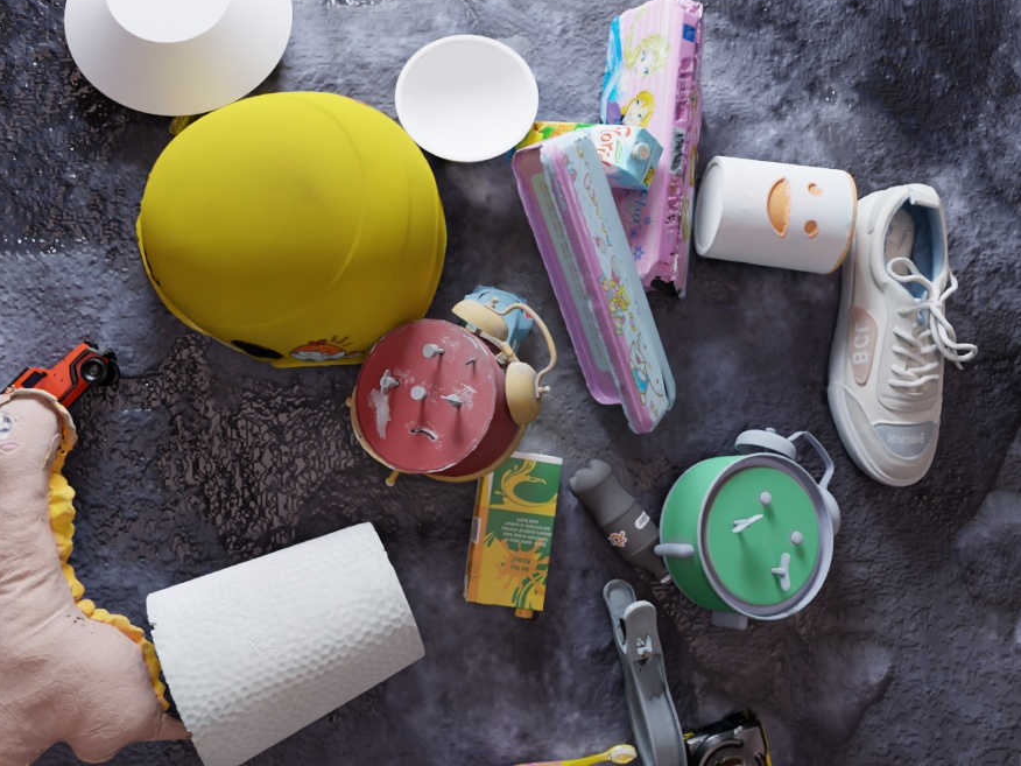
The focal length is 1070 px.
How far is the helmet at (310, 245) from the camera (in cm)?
77.5
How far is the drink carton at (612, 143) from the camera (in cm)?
81.8
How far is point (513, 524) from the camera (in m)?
0.800
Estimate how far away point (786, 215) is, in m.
0.805
